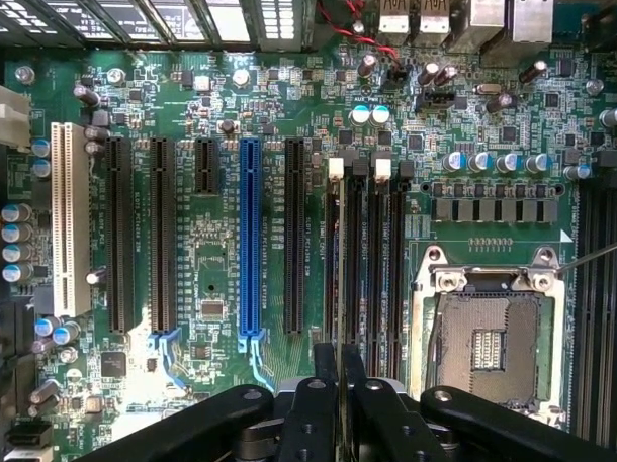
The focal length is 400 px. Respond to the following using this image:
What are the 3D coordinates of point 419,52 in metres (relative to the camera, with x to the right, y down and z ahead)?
(0.052, -0.085, 0.189)

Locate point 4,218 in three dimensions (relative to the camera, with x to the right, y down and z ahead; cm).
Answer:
(-13.8, -0.6, 17.8)

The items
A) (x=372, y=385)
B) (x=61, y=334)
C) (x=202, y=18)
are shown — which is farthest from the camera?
(x=61, y=334)

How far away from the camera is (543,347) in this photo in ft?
0.642

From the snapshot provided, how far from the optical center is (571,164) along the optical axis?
0.193 metres

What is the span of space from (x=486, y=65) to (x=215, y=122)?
0.131m

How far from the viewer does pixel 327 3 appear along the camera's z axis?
0.558 ft

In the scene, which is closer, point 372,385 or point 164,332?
point 372,385

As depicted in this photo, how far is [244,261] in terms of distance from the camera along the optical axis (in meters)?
0.183

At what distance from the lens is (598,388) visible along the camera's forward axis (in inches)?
7.77

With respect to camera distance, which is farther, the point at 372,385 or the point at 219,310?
the point at 219,310

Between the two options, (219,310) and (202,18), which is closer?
(202,18)

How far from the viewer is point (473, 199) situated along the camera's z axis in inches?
7.49

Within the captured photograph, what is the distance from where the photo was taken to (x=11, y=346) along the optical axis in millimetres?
172

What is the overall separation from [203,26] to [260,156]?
0.058 meters

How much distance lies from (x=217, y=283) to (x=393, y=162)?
0.102 metres

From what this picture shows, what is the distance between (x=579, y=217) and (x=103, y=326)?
23.8 centimetres

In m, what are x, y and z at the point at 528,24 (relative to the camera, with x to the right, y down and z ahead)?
(0.090, -0.084, 0.162)

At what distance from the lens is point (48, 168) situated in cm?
17.8

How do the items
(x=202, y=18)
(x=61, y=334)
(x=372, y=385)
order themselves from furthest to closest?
(x=61, y=334), (x=202, y=18), (x=372, y=385)

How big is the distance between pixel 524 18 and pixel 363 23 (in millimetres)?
66

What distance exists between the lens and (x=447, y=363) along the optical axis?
193mm

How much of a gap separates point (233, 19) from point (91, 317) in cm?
15.0
